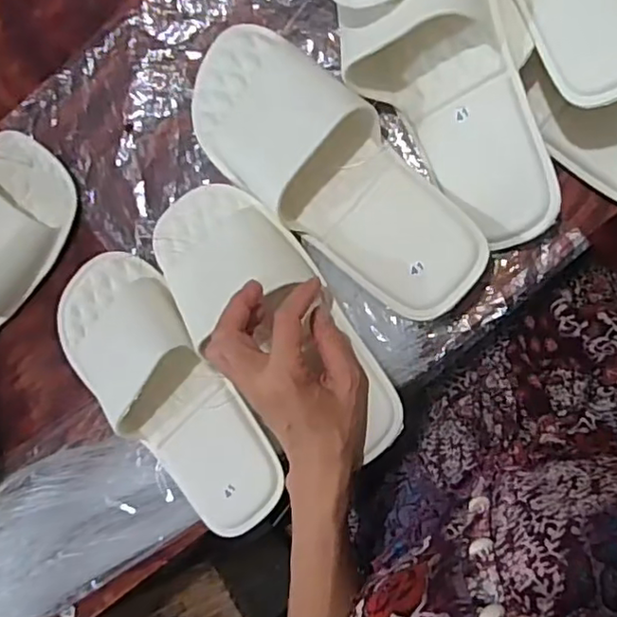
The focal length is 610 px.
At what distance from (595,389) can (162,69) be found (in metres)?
0.440

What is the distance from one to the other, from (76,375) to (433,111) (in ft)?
1.176

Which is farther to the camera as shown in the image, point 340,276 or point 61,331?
point 61,331

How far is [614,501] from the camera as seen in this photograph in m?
0.252

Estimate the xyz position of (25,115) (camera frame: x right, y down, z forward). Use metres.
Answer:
(-0.226, -0.157, 0.551)

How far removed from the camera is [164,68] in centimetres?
52.4

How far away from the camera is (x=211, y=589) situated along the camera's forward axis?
71.7 centimetres

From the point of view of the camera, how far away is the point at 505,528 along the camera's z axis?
29.8cm

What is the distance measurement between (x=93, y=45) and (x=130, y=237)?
0.159 meters

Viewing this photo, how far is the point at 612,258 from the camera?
36.66 inches

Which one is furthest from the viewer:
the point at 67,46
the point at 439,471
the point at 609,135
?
the point at 67,46

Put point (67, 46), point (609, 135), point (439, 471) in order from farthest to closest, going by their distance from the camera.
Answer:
point (67, 46) > point (439, 471) > point (609, 135)

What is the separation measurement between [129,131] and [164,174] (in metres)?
0.046

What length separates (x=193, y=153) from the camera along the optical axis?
520 mm

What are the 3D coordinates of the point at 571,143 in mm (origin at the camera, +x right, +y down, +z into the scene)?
(198, -124, 438)

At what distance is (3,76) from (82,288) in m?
0.193

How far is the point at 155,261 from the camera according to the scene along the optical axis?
1.726 feet

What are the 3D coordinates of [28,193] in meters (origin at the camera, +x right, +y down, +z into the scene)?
(-0.224, -0.093, 0.552)

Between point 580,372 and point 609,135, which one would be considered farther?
point 580,372

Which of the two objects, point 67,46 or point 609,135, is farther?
point 67,46

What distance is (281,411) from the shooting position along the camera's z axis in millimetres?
408

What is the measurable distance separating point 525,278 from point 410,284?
9.6 centimetres

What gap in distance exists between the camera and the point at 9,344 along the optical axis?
56.8 cm
